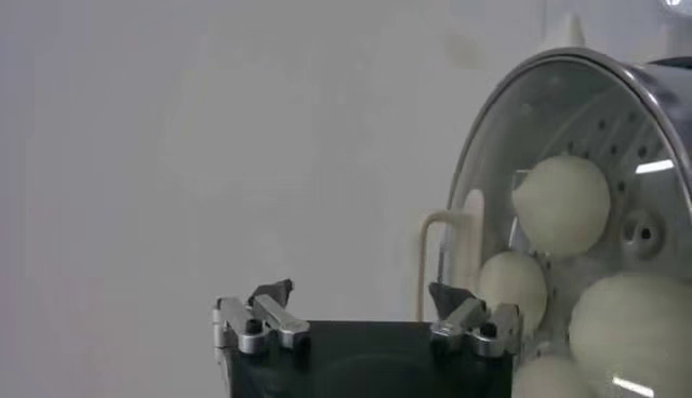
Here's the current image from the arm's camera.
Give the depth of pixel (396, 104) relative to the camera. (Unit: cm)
58.9 centimetres
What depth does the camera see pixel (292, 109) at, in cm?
58.5 centimetres
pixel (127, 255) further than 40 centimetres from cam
yep
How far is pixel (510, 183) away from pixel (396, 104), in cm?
30.4 centimetres
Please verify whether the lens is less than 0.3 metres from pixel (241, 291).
nope
